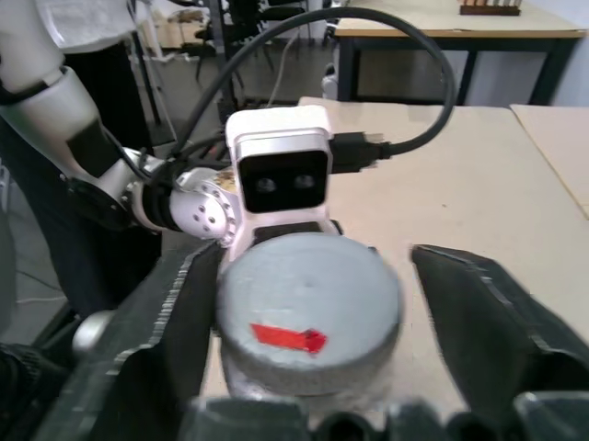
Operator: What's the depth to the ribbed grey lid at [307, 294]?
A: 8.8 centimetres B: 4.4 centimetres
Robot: A: 8.8 centimetres
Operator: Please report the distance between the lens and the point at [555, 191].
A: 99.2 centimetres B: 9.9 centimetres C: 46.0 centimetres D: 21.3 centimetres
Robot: C: 46.0 centimetres
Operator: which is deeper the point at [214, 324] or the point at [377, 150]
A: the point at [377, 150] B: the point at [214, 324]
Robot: A: the point at [377, 150]
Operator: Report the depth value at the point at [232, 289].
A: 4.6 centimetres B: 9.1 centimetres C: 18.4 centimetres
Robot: B: 9.1 centimetres
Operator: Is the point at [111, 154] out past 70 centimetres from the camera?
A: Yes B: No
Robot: B: No
